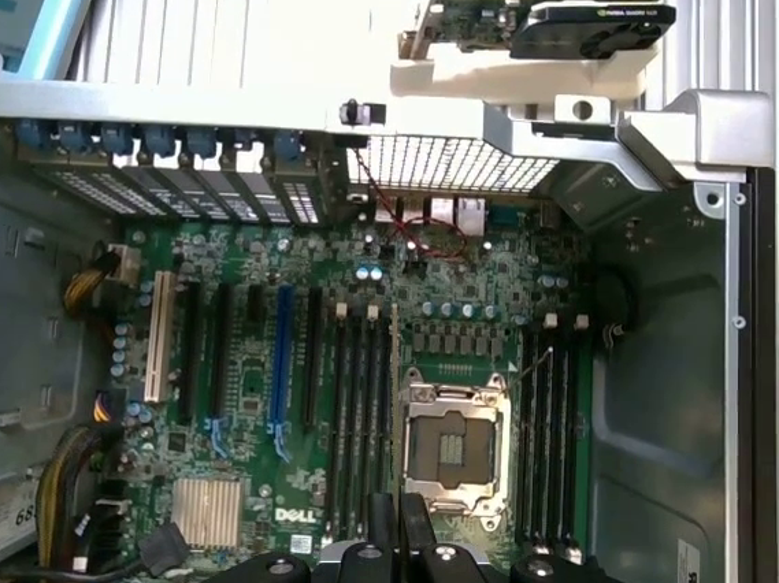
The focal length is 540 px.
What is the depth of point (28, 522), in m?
0.30
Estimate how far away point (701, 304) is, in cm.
24.3
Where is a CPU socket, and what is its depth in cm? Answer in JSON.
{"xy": [456, 460], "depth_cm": 35.5}
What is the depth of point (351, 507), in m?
0.35
